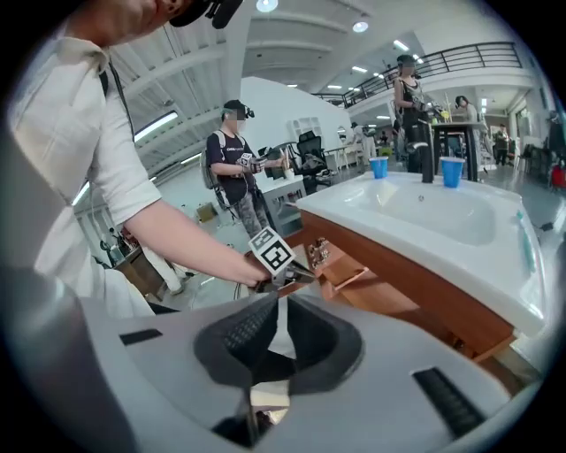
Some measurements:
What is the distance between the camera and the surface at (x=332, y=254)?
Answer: 23.3 in.
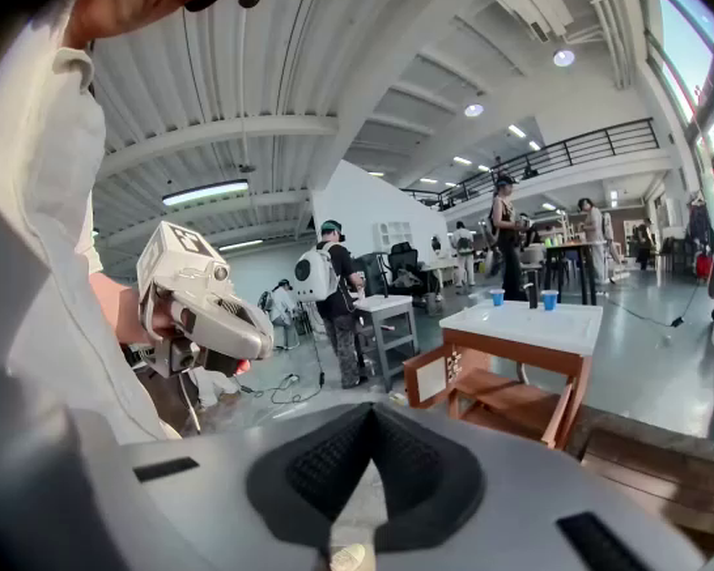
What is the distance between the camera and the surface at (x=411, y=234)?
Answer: 188.3 in.
